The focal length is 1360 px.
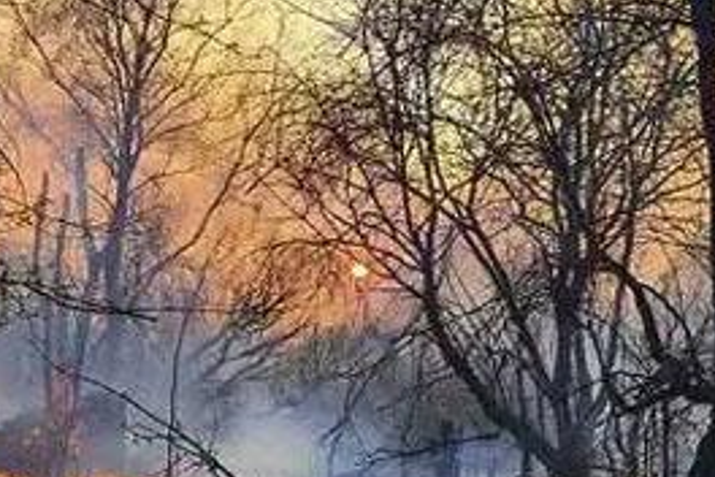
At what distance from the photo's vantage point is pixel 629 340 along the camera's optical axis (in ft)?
45.7

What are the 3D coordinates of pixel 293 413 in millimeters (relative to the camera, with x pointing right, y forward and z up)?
(-1805, 38522, -4929)

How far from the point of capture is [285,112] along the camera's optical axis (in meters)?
11.4

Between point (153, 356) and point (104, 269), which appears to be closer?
point (104, 269)

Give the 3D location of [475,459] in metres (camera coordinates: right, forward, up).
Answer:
(2.52, 29.96, -4.77)

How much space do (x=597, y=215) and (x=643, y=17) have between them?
405 centimetres

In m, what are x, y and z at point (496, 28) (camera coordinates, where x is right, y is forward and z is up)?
(0.93, 9.31, 1.41)

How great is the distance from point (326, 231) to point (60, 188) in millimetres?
17660

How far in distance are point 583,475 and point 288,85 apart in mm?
4291

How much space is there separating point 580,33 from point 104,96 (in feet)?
50.9

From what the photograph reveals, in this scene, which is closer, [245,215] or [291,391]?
[245,215]

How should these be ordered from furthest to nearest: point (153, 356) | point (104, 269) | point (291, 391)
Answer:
point (153, 356), point (291, 391), point (104, 269)

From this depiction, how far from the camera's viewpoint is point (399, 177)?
1048cm

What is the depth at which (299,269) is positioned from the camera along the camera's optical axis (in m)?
13.1

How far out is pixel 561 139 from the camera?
10.8 m

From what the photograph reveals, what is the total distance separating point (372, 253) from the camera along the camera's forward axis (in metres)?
11.7

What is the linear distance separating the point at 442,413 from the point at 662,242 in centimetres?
1015

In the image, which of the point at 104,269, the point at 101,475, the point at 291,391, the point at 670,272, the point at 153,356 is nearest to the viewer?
the point at 670,272

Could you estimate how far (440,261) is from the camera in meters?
12.6

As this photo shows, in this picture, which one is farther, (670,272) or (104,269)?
(104,269)

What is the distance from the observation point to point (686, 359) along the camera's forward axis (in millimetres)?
9783

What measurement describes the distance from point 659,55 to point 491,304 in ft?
7.95

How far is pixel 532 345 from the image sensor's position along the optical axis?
35.1 feet
